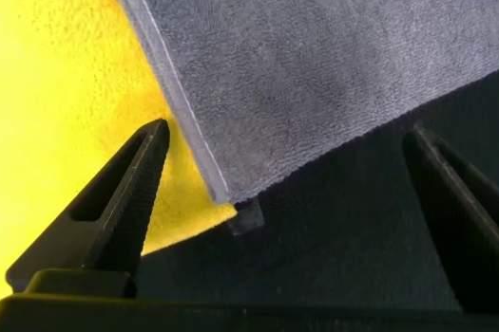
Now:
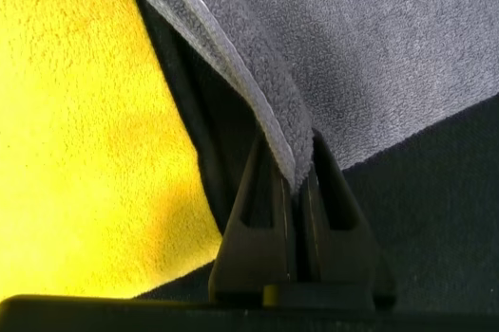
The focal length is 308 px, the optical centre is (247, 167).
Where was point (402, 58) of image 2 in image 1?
[400, 39]
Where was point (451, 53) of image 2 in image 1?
[445, 36]
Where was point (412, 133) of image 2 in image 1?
[407, 110]
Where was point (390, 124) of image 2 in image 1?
[385, 100]
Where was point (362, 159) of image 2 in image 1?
[361, 134]
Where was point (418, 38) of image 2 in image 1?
[415, 21]
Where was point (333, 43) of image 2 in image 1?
[336, 24]
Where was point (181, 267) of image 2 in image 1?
[195, 224]
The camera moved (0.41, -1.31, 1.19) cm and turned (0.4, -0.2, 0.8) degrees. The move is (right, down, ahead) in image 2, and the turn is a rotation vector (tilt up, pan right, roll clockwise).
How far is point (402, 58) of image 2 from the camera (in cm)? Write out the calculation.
In image 1: (400, 39)
Lens distortion: small
Without the rotation = (400, 39) rotated by (-0.4, 0.2, -0.8) degrees = (399, 39)
Disparity in y = 39 - 58 = -19 px
Pixels from centre = 39 - 167 = -128 px
Depth = (focal length * move down - pixels from centre * move ahead) / disparity = (308 * (-1.31) - (-128) * 1.19) / (-19) = (-403.48 - (-152.32)) / (-19) = -251.16 / (-19) = 13.2 cm
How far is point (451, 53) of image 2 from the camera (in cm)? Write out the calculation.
In image 1: (445, 36)
Lens distortion: small
Without the rotation = (445, 36) rotated by (-0.4, 0.2, -0.8) degrees = (444, 35)
Disparity in y = 35 - 53 = -18 px
Pixels from centre = 35 - 167 = -132 px
Depth = (focal length * move down - pixels from centre * move ahead) / disparity = (308 * (-1.31) - (-132) * 1.19) / (-18) = (-403.48 - (-157.08)) / (-18) = -246.4 / (-18) = 13.7 cm
